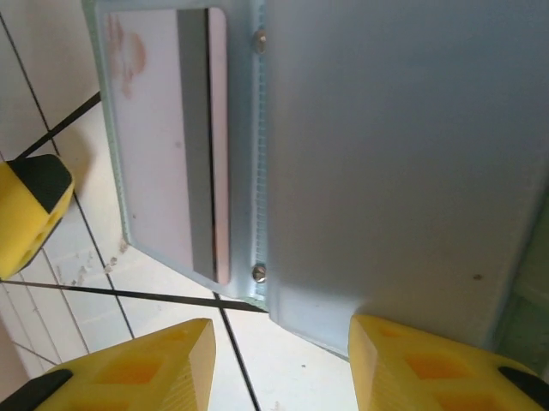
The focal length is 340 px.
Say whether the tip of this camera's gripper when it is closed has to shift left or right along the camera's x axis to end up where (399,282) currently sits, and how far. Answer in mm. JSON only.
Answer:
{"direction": "right", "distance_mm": 28}

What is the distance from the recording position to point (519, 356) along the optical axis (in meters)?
0.072

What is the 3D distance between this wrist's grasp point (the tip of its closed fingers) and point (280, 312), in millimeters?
17

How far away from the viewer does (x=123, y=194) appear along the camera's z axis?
14.1cm

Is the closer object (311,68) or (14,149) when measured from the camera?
(311,68)

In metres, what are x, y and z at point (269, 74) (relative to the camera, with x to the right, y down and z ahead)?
(-0.001, -0.034, 0.085)

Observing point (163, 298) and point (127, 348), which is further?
point (163, 298)

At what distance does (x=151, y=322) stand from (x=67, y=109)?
0.399 ft

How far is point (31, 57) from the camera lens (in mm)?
174

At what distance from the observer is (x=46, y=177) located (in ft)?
0.512

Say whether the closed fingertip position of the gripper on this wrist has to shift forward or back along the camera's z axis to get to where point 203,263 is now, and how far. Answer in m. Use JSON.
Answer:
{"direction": "forward", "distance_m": 0.028}

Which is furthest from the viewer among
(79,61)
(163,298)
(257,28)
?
(163,298)

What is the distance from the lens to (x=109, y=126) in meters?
0.133

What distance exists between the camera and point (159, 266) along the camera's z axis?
165 millimetres

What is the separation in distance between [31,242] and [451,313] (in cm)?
18.0

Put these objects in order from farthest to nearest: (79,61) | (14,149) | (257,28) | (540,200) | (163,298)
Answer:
(14,149) > (163,298) > (79,61) > (257,28) > (540,200)

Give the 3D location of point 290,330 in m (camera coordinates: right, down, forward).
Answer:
(0.005, 0.040, 0.110)

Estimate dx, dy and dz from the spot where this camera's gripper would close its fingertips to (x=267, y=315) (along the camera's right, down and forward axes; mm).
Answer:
(-5, 6, 35)

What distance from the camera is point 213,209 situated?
109 millimetres

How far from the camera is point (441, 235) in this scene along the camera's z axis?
7.2 cm

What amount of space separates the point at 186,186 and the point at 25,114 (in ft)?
0.520

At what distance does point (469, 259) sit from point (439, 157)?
0.074 ft

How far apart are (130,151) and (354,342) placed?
0.335 feet

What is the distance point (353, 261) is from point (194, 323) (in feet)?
0.141

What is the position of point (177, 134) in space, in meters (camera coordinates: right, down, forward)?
(-0.031, -0.024, 0.109)

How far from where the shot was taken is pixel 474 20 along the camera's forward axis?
0.058 m
